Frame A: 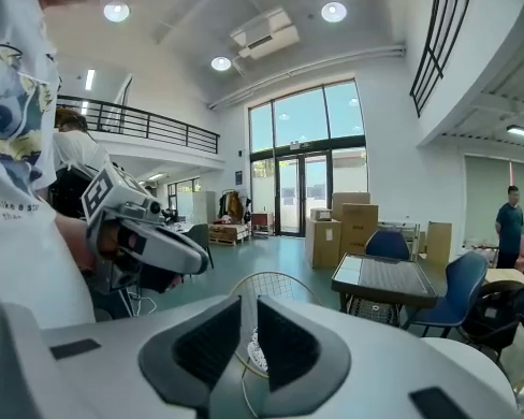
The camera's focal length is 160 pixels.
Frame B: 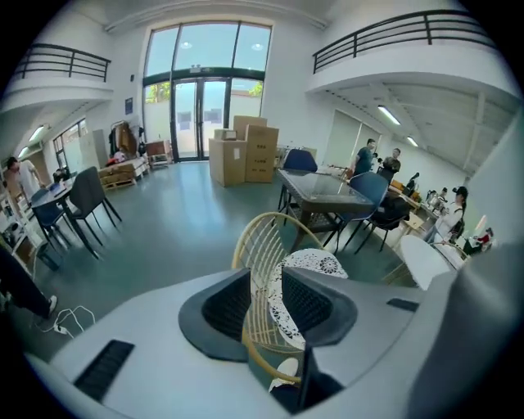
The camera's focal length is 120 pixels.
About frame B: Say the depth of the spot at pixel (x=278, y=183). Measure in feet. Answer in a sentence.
The spot at pixel (x=278, y=183) is at a depth of 9 ft.
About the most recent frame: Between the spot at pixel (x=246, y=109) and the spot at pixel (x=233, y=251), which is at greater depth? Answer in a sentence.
As for the spot at pixel (x=246, y=109) and the spot at pixel (x=233, y=251), the farther away is the spot at pixel (x=246, y=109).
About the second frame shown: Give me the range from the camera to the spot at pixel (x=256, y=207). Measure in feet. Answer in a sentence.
The estimated depth of the spot at pixel (x=256, y=207) from the camera is 6 ft.
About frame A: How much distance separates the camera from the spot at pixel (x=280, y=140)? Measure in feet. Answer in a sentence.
The distance from the camera to the spot at pixel (x=280, y=140) comes out to 16 ft.
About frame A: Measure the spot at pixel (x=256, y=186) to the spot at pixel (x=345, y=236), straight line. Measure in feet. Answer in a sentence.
The spot at pixel (x=256, y=186) and the spot at pixel (x=345, y=236) sit about 11 ft from each other.
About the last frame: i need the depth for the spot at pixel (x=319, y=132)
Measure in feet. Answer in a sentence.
The distance from the camera to the spot at pixel (x=319, y=132) is 11 ft.
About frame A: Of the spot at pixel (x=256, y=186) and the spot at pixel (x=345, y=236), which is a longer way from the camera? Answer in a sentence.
Between the spot at pixel (x=256, y=186) and the spot at pixel (x=345, y=236), the object deeper in the scene is the spot at pixel (x=256, y=186).
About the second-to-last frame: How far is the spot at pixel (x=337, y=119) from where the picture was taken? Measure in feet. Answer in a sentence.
The spot at pixel (x=337, y=119) has a depth from the camera of 13 ft.
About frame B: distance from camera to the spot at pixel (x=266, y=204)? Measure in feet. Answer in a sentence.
The distance from the camera to the spot at pixel (x=266, y=204) is 6 ft.
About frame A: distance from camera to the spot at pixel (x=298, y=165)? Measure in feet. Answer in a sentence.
Along the camera's viewing axis, the spot at pixel (x=298, y=165) is 15 ft out.
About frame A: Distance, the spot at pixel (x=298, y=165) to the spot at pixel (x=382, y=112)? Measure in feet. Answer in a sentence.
The distance of the spot at pixel (x=298, y=165) from the spot at pixel (x=382, y=112) is about 8 ft.
